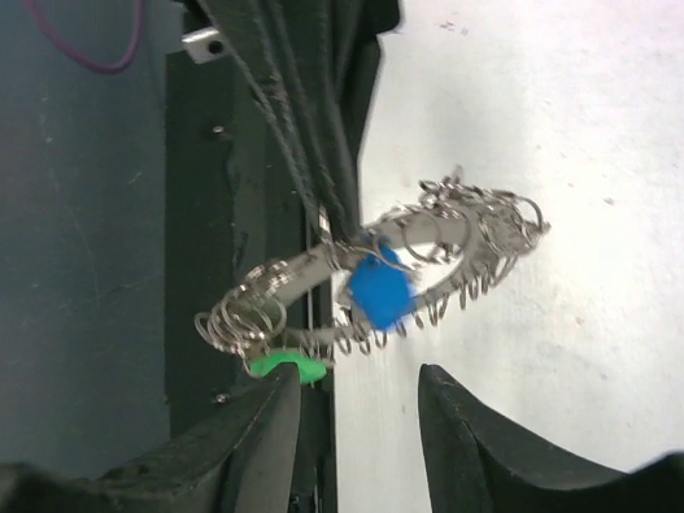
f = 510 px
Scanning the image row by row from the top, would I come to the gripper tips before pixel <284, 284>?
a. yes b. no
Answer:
b
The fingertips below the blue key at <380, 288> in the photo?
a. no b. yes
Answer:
b
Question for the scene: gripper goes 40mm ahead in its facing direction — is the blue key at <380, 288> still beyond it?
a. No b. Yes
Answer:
a
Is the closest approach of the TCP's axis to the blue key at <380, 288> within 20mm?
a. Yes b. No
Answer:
a
